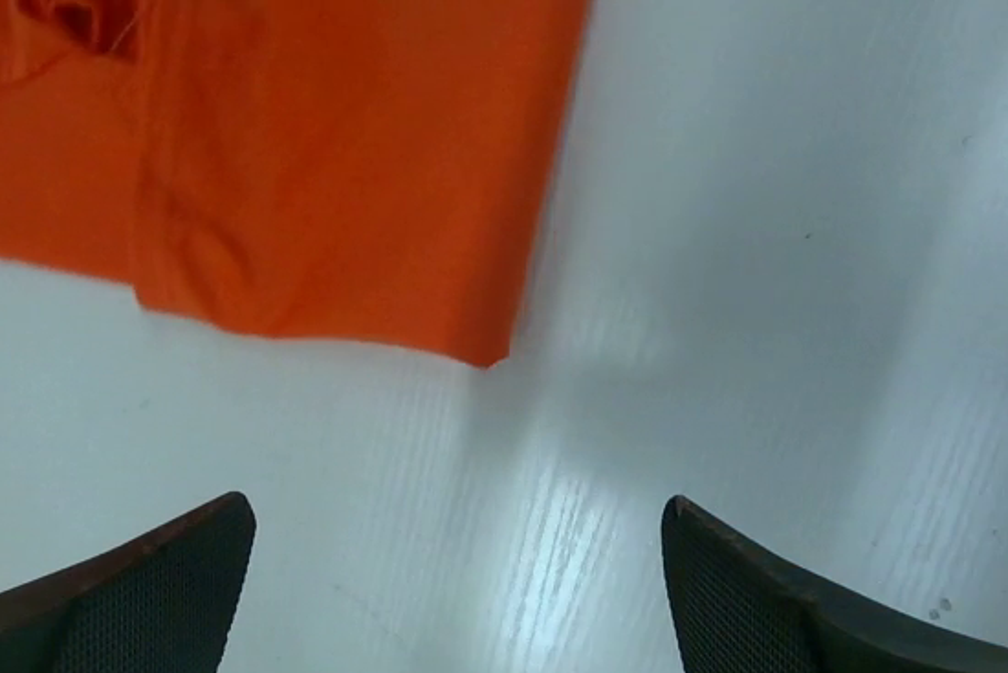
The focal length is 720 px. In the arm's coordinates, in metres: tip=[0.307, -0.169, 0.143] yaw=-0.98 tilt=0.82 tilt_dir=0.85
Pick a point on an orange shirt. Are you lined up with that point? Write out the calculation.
Orange shirt: at (317, 147)
Spot straight below the gripper: (558, 440)
Gap right in the picture ~ -0.089 m
Gap up in the picture ~ 0.110 m
Picture right, in the arm's axes = (cos(yaw), sin(yaw)) = (cos(-0.98), sin(-0.98)) = (0.557, -0.830)
Picture up, in the arm's axes = (-sin(yaw), cos(yaw)) = (0.830, 0.557)
Move = gap right * picture right + gap up * picture up = -0.089 * (0.557, -0.830) + 0.110 * (0.830, 0.557) = (0.042, 0.135) m
Goal = tip + move = (0.307, -0.169) + (0.042, 0.135) = (0.349, -0.034) m
Length of the move = sqrt(0.042**2 + 0.135**2) = 0.141 m
Lined up (within 0.02 m)? 0.141 >= 0.02, so no
